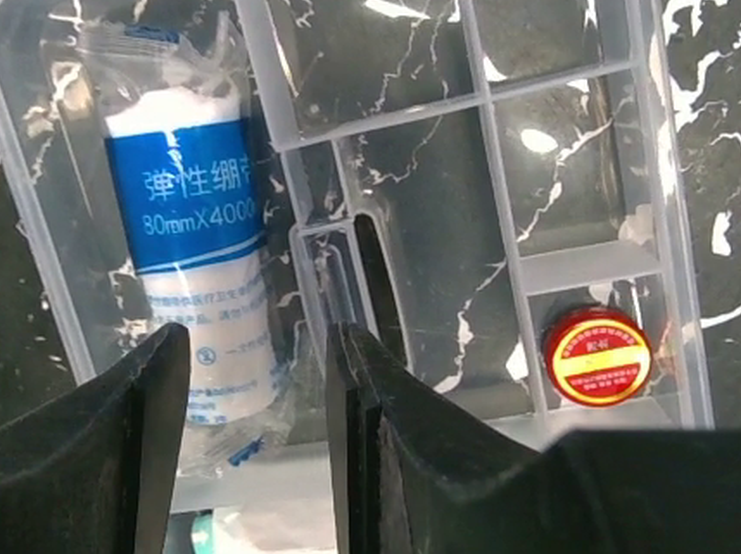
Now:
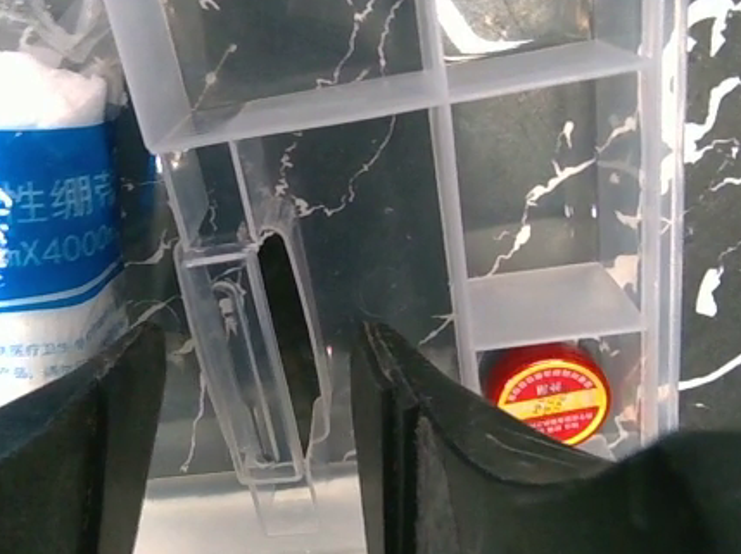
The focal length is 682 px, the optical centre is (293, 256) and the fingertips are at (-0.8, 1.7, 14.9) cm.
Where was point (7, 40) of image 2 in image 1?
[171, 78]
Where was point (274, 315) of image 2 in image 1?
[367, 271]
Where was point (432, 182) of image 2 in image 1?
[484, 162]
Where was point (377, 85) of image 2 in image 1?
[435, 84]
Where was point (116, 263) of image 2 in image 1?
[262, 226]
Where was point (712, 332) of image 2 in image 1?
[730, 270]
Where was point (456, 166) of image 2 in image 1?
[500, 149]
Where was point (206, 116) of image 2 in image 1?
[313, 119]
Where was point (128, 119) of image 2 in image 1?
[258, 121]
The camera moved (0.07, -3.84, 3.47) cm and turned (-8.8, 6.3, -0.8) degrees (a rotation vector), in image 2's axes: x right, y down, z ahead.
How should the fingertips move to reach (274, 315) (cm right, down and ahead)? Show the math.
Match in image 1: (367, 271)
Lens distortion: small
Without the rotation = (367, 271) rotated by (8.8, -6.3, 0.8) degrees = (292, 166)
Shift in y = 166 - 315 = -149 px
Pixels from centre = 166 - 256 = -90 px
Depth = (focal length * move down - pixels from centre * move ahead) / shift = (682 * (-3.84) - (-90) * 3.47) / (-149) = (-2618.88 - (-312.3)) / (-149) = -2306.58 / (-149) = 15.5 cm
Right of the camera = (x - centre x) * depth / focal length = (274 - 293) * 15.5 / 682 = -0.4 cm
Down from the camera = (y - centre y) * depth / focal length = (315 - 256) * 15.5 / 682 = 1.3 cm
Offset = (right, down, depth) - fingertips = (-0.4, 1.3, 15.5) - (-0.8, 1.7, 14.9) = (0.4, -0.4, 0.6) cm
Would closing now pinch that exact spot? maybe
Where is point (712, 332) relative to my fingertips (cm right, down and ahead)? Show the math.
Match in image 1: (730, 270)
Lens distortion: small
Without the rotation = (730, 270) rotated by (8.8, -6.3, 0.8) degrees = (634, 172)
Shift in y = 172 - 332 = -160 px
Pixels from centre = 172 - 256 = -84 px
Depth = (focal length * move down - pixels from centre * move ahead) / shift = (682 * (-3.84) - (-84) * 3.47) / (-160) = (-2618.88 - (-291.48)) / (-160) = -2327.4 / (-160) = 14.5 cm
Right of the camera = (x - centre x) * depth / focal length = (712 - 293) * 14.5 / 682 = 8.9 cm
Down from the camera = (y - centre y) * depth / focal length = (332 - 256) * 14.5 / 682 = 1.6 cm
Offset = (right, down, depth) - fingertips = (8.9, 1.6, 14.5) - (-0.8, 1.7, 14.9) = (9.7, -0.1, -0.4) cm
Would closing now pinch that exact spot? no
